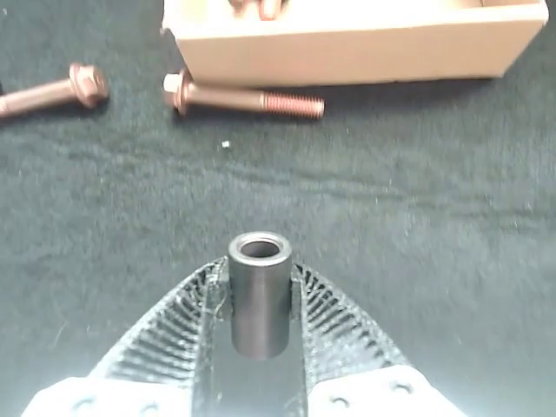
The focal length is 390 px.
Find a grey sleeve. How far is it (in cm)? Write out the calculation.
Pixel: (259, 314)
Edges: (259, 231), (264, 359)
Span in pixels = √((264 − 259)² + (359 − 231)²) = 128 px
Actual span ≈ 4.2 cm
Distance = focal length × actual span / span in pixels = 390 × 4.2 / 128 = 12.8 cm
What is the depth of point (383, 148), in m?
0.20
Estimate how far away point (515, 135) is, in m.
0.19
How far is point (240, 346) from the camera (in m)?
0.13
